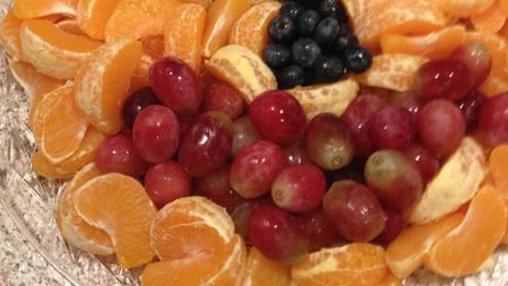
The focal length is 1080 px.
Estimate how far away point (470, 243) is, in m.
0.41
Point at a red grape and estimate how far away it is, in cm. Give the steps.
Location: (206, 144)
Endpoints: (191, 176), (220, 113)
Apparent span = √((220 − 191)² + (176 − 113)²) = 69 px
Physical span ≈ 2.7 cm
Distance from the camera = focal length × physical span / apparent span = 1080 × 2.7 / 69 = 42.3 cm
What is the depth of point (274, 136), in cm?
42.7
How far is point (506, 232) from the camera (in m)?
0.42
